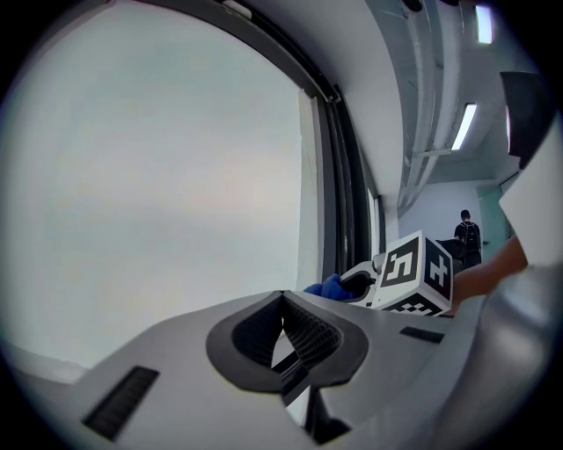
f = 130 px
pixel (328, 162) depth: 350 millimetres
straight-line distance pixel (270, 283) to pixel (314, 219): 195 millimetres
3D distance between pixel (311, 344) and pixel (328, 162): 401 millimetres
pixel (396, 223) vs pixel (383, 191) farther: pixel (396, 223)
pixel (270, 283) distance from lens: 242 millimetres
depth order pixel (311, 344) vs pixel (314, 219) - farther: pixel (314, 219)
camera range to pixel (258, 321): 71 millimetres
